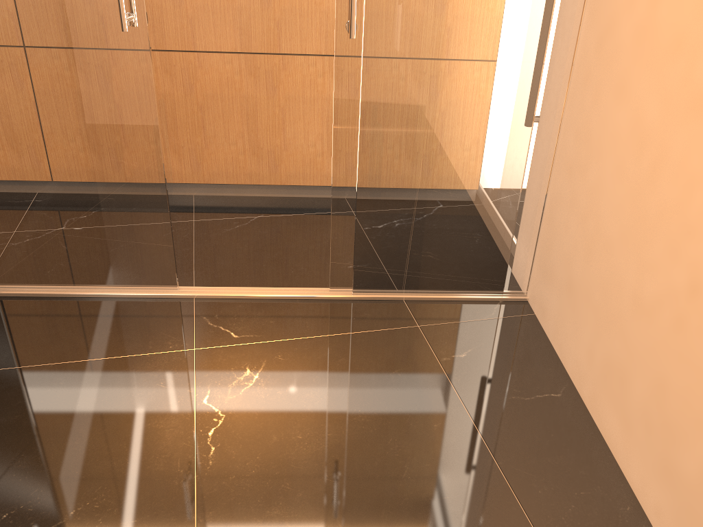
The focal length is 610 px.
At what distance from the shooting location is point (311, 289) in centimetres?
302

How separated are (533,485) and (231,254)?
200cm

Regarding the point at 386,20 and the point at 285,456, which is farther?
the point at 386,20

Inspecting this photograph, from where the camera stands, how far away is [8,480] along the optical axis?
195 cm

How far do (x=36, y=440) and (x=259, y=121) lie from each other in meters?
2.33

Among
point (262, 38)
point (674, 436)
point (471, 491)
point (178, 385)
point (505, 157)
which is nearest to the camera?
point (674, 436)

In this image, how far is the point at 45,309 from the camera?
281cm

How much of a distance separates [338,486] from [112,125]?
5.69 feet

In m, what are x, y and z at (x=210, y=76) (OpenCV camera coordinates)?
(-0.85, -1.13, 3.67)

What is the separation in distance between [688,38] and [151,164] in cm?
206

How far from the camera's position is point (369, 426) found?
2.22 m

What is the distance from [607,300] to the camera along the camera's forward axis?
219 cm

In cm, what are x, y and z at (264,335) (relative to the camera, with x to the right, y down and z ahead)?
(-38, 32, 269)

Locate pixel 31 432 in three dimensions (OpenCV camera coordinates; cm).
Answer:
(-112, 59, 213)

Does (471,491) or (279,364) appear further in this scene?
(279,364)

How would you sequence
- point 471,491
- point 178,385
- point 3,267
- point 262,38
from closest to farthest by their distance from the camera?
1. point 471,491
2. point 178,385
3. point 3,267
4. point 262,38

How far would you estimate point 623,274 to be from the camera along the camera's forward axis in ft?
6.81

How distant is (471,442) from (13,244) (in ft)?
7.27

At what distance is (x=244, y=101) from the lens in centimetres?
375

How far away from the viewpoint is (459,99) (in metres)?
2.55

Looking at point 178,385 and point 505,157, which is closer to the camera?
point 178,385

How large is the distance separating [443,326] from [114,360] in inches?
56.5

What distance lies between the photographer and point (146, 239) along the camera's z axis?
2832 millimetres
